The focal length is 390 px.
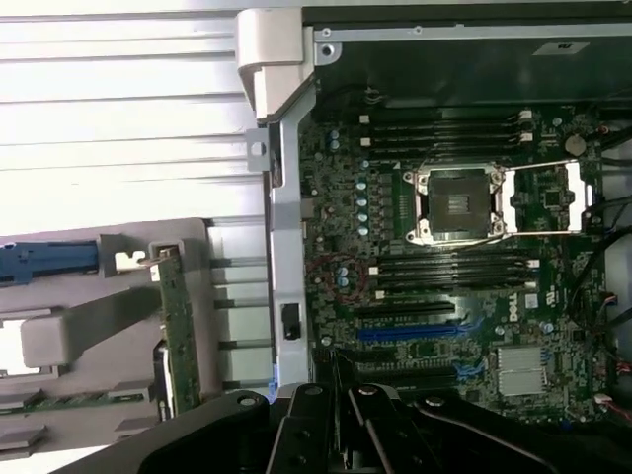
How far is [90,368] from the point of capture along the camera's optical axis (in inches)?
14.46

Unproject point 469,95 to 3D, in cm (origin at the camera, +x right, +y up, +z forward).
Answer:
(13.5, 12.8, 33.7)

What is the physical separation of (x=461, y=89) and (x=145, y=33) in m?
0.297

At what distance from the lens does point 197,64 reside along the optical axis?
0.370 m

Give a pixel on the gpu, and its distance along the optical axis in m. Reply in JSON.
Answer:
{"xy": [178, 325], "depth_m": 0.313}

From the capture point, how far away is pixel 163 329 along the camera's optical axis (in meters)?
0.292

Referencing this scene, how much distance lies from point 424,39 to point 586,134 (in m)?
0.251

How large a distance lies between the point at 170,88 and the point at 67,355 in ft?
0.841

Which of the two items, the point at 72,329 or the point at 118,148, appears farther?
the point at 118,148

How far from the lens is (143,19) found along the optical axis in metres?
0.368

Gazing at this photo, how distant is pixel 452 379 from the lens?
1.195 feet

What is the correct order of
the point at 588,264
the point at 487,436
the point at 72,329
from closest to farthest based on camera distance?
the point at 487,436 → the point at 72,329 → the point at 588,264

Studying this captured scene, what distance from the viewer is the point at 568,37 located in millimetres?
216

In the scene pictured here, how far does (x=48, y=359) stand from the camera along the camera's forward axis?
22.8cm

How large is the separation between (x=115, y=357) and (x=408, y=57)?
360mm

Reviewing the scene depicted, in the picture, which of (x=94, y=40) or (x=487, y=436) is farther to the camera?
(x=94, y=40)

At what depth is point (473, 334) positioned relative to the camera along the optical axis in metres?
0.365

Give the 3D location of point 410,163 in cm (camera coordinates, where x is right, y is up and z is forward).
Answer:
(8.8, 7.2, 36.0)
